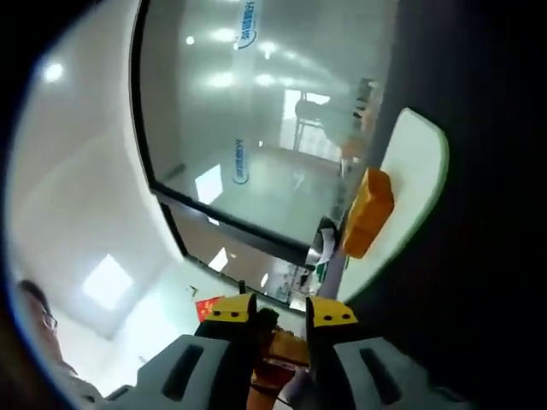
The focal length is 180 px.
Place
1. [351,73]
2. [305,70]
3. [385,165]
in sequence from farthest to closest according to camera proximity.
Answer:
1. [305,70]
2. [351,73]
3. [385,165]

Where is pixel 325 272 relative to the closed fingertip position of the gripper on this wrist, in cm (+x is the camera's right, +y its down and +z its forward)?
(16.1, 19.9, 56.8)

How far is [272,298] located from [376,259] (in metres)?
1.776

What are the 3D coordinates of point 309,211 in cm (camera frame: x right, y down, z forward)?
(12.9, 0.4, 86.9)

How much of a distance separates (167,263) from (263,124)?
1.974 metres

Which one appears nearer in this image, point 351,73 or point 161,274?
point 351,73

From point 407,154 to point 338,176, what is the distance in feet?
1.809

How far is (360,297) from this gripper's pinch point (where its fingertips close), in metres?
0.118

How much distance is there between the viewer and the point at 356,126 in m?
0.557

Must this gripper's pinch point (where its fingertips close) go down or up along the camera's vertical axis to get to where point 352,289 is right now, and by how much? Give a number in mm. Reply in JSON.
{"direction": "down", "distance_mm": 56}

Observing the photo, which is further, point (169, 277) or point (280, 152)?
point (169, 277)

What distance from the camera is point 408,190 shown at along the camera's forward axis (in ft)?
0.481

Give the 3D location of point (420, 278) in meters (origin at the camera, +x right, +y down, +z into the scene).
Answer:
(0.089, 0.045, 0.087)

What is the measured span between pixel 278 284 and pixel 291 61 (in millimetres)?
1650

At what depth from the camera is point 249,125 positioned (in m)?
0.710

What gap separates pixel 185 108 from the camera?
758mm

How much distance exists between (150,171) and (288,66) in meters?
1.396

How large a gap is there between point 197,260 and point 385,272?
2190 millimetres

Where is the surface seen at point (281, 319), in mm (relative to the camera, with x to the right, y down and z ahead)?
(-14, 1082, 1573)

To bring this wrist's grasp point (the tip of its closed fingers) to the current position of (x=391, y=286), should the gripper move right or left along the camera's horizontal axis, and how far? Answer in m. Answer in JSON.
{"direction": "right", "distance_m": 0.081}

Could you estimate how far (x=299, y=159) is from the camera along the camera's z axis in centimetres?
72.5

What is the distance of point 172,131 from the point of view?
2.936 feet

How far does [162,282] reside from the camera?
167.4 centimetres

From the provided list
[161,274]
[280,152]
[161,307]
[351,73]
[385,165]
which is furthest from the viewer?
[161,274]

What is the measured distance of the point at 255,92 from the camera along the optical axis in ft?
1.983

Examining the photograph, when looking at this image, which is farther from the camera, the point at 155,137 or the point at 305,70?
the point at 155,137

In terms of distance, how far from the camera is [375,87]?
44.2 centimetres
